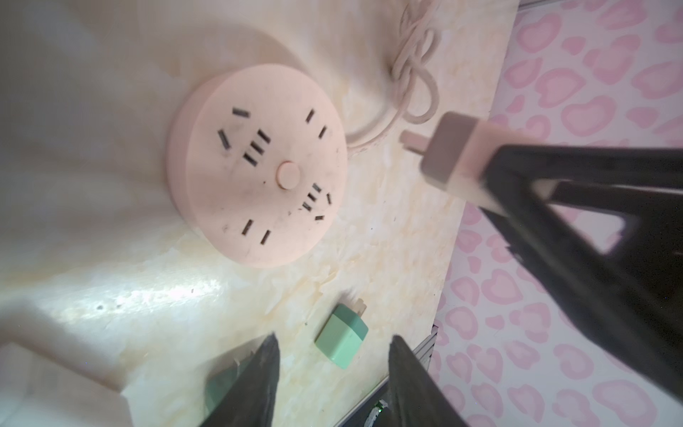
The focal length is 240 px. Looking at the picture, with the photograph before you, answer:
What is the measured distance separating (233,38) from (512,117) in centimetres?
60.6

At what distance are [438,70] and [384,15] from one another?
0.420 ft

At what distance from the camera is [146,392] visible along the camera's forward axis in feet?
0.425

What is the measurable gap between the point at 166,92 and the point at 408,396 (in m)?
0.145

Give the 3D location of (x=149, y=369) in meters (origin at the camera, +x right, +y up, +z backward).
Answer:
(-0.099, -0.079, -0.128)

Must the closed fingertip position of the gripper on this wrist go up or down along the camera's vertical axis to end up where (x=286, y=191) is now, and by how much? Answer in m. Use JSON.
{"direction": "up", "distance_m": 0.062}

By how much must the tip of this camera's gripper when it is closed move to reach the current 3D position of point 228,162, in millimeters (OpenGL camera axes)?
(-46, 71, -10)

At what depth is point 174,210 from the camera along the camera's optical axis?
0.119 metres

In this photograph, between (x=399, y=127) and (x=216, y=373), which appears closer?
(x=216, y=373)

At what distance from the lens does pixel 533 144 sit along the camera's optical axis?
2.79 inches

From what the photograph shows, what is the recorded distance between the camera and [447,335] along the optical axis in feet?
1.935

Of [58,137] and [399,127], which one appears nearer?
[58,137]

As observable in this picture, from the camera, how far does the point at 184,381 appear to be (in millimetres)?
144

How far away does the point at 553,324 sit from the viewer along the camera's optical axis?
46.7 cm

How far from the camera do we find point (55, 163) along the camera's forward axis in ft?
0.288

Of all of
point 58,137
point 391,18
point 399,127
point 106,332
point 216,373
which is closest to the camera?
point 58,137

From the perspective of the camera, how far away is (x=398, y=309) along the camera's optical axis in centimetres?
37.6

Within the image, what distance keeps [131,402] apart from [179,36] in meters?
0.173

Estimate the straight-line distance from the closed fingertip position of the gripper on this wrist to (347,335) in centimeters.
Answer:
14.3

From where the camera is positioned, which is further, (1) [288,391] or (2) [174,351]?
(1) [288,391]

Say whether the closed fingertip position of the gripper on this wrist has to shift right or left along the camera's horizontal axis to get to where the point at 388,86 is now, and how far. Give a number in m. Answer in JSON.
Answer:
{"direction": "right", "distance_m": 0.051}

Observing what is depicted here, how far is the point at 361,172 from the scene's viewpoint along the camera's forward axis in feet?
0.733

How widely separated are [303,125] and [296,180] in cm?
2.8

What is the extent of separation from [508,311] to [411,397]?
58.8 cm

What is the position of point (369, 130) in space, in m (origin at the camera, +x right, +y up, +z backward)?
(0.033, 0.071, -0.217)

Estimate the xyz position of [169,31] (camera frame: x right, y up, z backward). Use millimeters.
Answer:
(-70, 73, -102)

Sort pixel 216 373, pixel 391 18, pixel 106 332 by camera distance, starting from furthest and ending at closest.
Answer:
1. pixel 391 18
2. pixel 216 373
3. pixel 106 332
